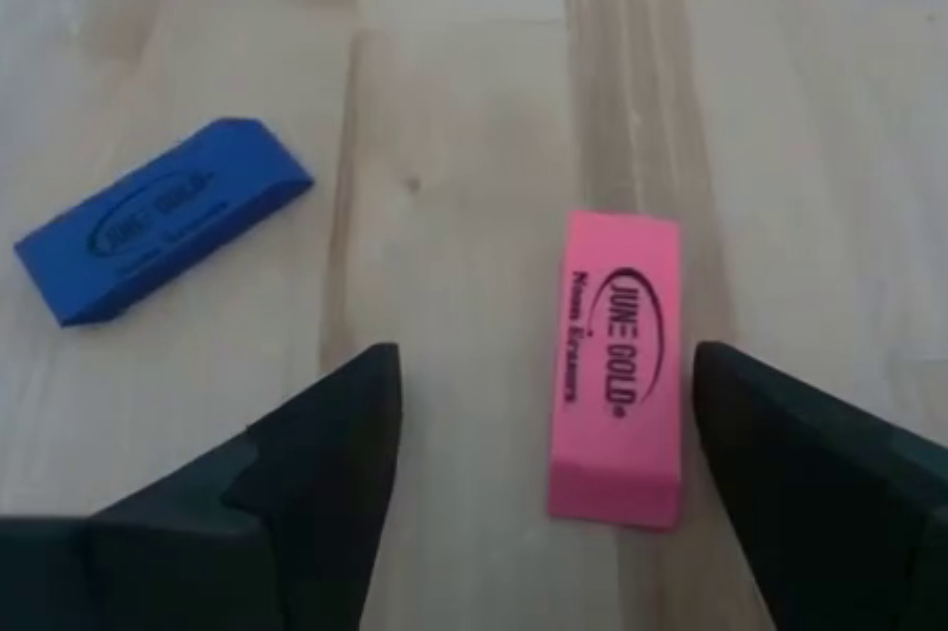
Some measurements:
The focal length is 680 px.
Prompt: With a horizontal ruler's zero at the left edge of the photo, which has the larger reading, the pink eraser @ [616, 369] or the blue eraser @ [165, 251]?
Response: The pink eraser

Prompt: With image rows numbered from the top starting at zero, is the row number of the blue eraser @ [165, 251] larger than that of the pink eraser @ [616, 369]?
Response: No

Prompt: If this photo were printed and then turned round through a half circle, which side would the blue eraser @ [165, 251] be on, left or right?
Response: Right

